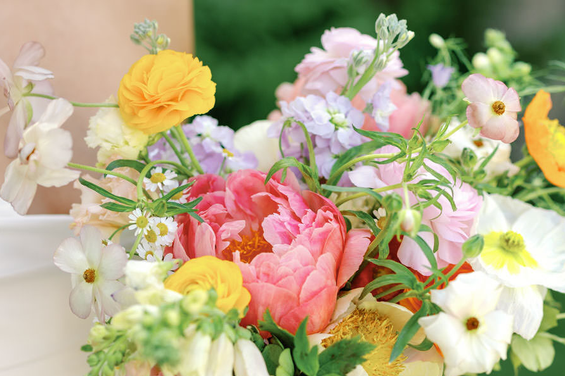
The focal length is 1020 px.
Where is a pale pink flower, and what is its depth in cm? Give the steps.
Position in the image: (337, 62)
Endpoints: (280, 90), (397, 53)
Apparent span = √((397 - 280)² + (90 - 53)²) = 123 px
True span ≈ 7.1 cm
Distance from the camera = focal length · true span / apparent span = 1020 · 7.1 / 123 = 58.9 cm
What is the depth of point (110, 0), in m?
0.700
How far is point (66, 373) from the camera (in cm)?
64.8
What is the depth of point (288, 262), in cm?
48.9
